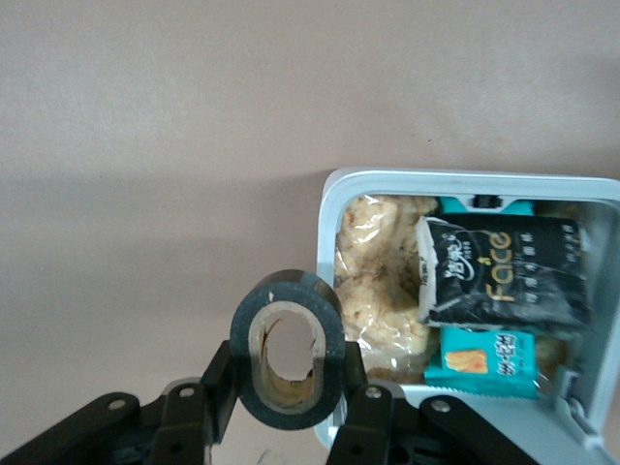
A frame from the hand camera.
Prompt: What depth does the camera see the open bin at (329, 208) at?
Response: 17 centimetres

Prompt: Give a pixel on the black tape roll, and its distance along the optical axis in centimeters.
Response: (288, 350), 31 centimetres

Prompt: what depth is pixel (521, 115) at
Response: 27 centimetres

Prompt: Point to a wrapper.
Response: (504, 284)

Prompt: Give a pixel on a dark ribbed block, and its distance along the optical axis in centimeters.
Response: Dark ribbed block not visible

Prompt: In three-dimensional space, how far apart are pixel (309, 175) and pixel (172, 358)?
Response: 19 centimetres

